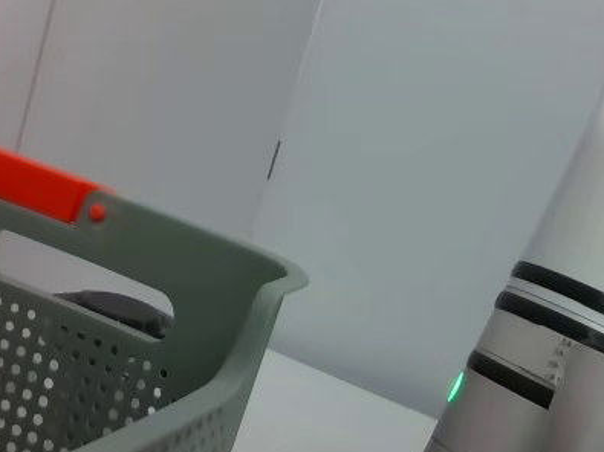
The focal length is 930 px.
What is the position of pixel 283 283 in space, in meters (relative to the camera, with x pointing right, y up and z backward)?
(-0.007, -0.023, -0.378)

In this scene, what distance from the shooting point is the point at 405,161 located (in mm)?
932

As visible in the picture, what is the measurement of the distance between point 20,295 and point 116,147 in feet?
0.88

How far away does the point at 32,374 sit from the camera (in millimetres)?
479

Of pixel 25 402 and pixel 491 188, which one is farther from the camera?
pixel 491 188

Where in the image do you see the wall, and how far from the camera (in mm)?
[435,118], 919 mm

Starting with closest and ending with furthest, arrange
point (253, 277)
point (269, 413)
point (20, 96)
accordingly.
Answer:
point (253, 277) → point (20, 96) → point (269, 413)

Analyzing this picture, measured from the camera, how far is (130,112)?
734 mm

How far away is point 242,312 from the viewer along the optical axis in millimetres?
432

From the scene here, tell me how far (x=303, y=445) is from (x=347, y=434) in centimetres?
6.3

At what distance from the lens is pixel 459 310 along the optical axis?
0.92 meters

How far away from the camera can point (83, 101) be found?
677 millimetres

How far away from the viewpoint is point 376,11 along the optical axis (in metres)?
0.93

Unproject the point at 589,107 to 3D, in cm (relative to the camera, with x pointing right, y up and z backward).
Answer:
(26.5, 10.9, -86.8)

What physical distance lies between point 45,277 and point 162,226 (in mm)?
272

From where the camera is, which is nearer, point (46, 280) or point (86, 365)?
point (86, 365)

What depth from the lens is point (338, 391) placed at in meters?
0.87

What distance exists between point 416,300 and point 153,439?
26.29 inches
